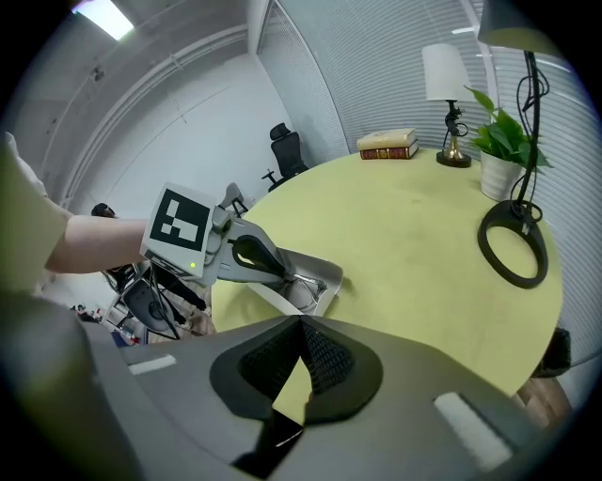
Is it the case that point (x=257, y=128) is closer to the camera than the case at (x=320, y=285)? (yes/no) no
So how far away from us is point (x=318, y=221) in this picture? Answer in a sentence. The camera depth at point (x=318, y=221) is 0.35 metres.
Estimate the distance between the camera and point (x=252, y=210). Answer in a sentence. Along the camera's viewing axis, point (x=252, y=210) is 0.62 metres out.
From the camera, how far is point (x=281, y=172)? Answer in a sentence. Along the camera's viewing axis, point (x=281, y=172) is 2.03 metres out.
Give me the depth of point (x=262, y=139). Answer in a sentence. The estimated depth of point (x=262, y=139) from the camera is 1.81 metres.
